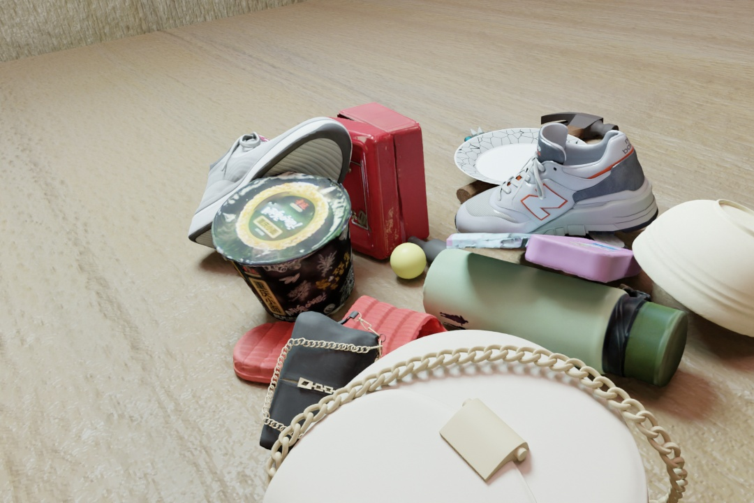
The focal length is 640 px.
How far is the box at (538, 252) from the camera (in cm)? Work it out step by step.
Edge pixels: (453, 234), (635, 275)
Actual span across the line of sight: about 18.2 cm
Span in the image = sqrt((635 - 453)^2 + (275 - 234)^2) = 187 px
Distance = focal length * actual span / span in the image = 640 * 18.2 / 187 = 62.3 cm
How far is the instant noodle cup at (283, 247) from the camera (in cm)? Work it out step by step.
Edge pixels: (284, 174), (284, 320)
Actual span across the line of sight: about 15.2 cm
Span in the image = 320 - 174 = 146 px
Distance = focal length * actual span / span in the image = 640 * 15.2 / 146 = 66.6 cm
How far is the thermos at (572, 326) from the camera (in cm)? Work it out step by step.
Edge pixels: (427, 273), (683, 351)
Actual span across the line of sight: about 24.2 cm
Span in the image = sqrt((683 - 427)^2 + (351 - 273)^2) = 268 px
Distance = focal length * actual span / span in the image = 640 * 24.2 / 268 = 57.8 cm
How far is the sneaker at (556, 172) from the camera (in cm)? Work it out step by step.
Edge pixels: (456, 211), (658, 211)
Actual span across the line of sight: about 23.2 cm
Span in the image = 658 - 456 = 202 px
Distance = focal length * actual span / span in the image = 640 * 23.2 / 202 = 73.5 cm
